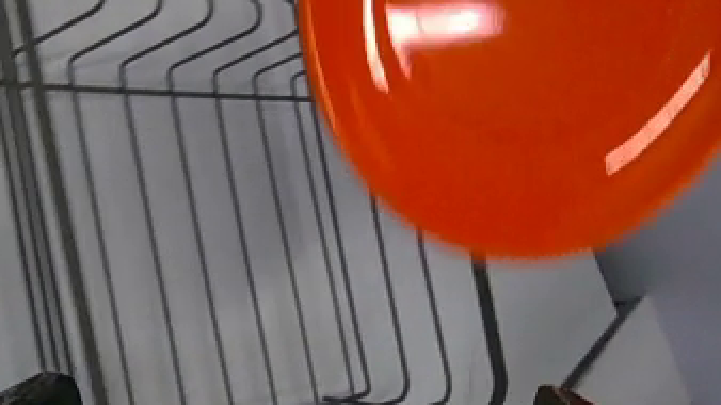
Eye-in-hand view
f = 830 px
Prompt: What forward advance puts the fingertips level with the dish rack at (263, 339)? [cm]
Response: 21.3

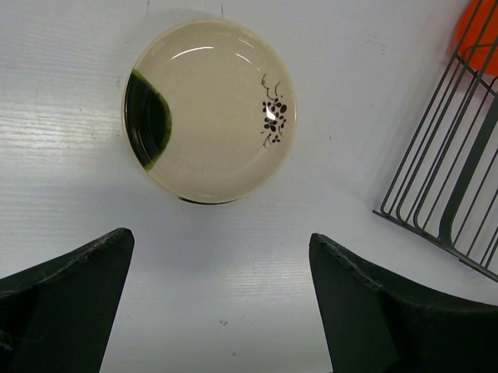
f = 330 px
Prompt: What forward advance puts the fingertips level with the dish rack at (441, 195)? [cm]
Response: 17.8

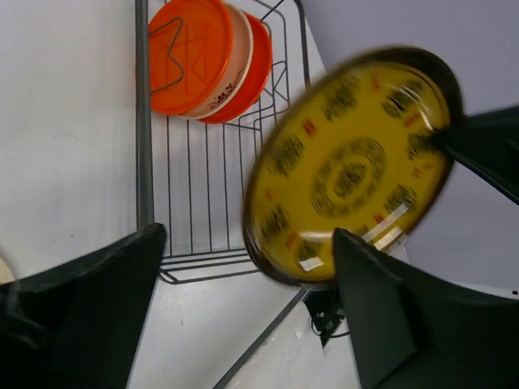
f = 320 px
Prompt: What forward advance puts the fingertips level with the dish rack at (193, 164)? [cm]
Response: 23.4

